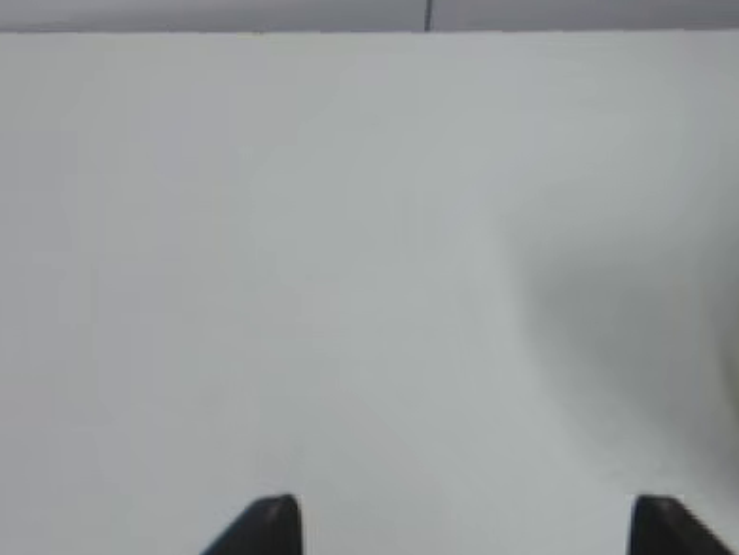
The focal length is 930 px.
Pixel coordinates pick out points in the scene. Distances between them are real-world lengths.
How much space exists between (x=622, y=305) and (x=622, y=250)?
4.5 cm

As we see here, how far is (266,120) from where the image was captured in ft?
2.040

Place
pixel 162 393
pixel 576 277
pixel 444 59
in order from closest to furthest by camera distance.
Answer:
pixel 162 393 → pixel 576 277 → pixel 444 59

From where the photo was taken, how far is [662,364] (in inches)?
19.07

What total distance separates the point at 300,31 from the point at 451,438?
15.41 inches

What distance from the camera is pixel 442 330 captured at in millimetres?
499

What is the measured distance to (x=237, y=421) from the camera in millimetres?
456

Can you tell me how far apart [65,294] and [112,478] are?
0.122m

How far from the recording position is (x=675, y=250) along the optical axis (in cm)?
54.4

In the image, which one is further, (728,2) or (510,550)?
(728,2)

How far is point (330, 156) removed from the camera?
0.597 m

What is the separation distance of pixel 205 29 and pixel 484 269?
1.038 feet

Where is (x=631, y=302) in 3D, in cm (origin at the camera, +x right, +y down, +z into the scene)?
(14.8, 1.4, 51.5)

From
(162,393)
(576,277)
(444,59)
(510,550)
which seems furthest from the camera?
(444,59)

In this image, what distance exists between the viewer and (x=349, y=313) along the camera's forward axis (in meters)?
0.506

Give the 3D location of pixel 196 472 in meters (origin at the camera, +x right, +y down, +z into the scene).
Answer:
(-0.080, 0.091, 0.437)

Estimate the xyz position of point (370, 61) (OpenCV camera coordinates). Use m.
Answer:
(0.001, -0.153, 0.670)

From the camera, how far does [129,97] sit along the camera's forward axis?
0.635m

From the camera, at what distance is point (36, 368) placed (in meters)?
0.478

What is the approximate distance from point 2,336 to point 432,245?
234 millimetres

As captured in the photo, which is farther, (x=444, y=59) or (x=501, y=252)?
(x=444, y=59)

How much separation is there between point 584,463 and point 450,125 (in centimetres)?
26.7

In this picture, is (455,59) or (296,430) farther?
(455,59)
